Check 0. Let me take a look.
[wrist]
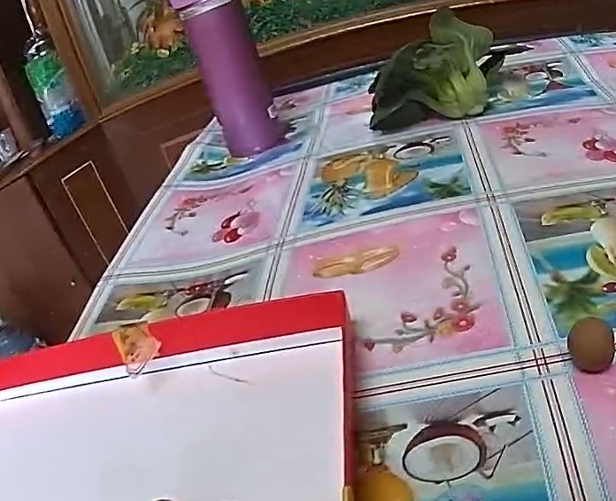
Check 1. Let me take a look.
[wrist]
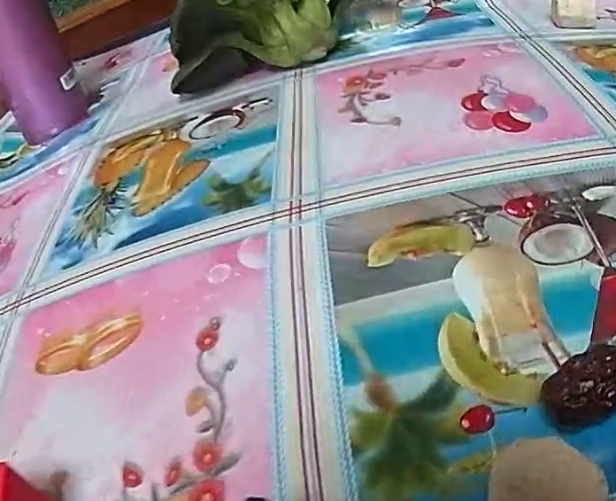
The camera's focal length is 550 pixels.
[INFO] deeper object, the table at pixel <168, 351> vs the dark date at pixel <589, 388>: the table
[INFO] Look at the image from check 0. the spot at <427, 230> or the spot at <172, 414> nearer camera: the spot at <172, 414>
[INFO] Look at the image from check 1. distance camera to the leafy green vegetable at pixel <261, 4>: 306 millimetres
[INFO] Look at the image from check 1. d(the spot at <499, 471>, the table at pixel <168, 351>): 120 millimetres
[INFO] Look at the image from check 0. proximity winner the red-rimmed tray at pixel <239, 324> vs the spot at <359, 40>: the red-rimmed tray at pixel <239, 324>
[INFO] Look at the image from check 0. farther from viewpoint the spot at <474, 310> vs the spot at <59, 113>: the spot at <59, 113>
